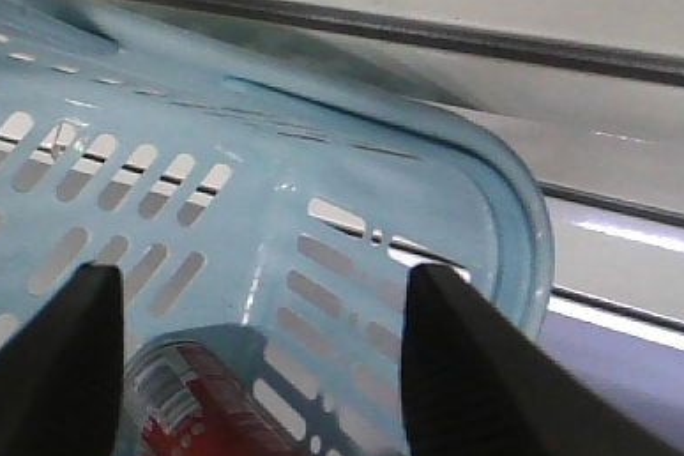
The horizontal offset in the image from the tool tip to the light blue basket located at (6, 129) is 9.6 centimeters to the left.
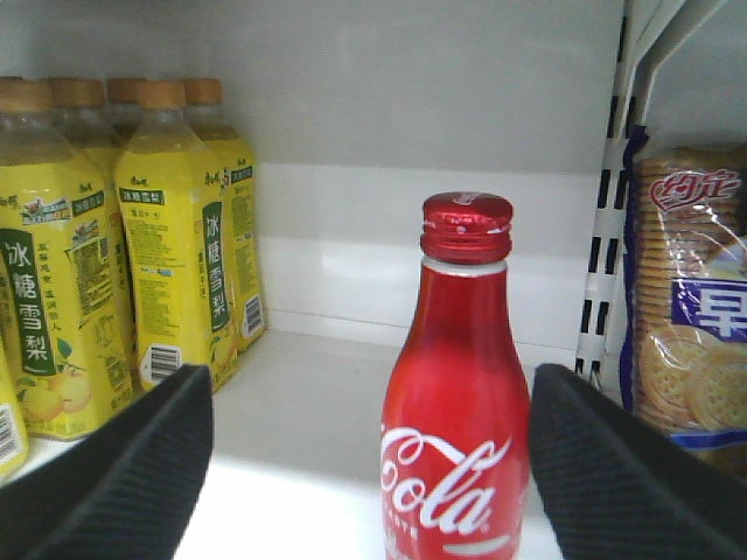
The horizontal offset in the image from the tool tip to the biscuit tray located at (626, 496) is 3.5 centimeters to the right.
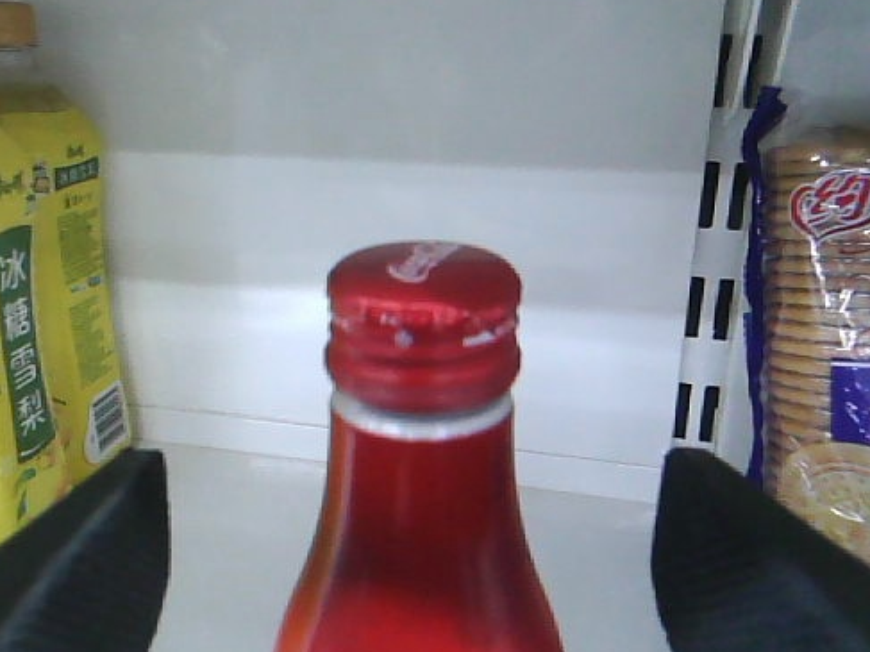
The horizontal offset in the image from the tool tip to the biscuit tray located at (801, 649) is 3.5 centimeters to the right.
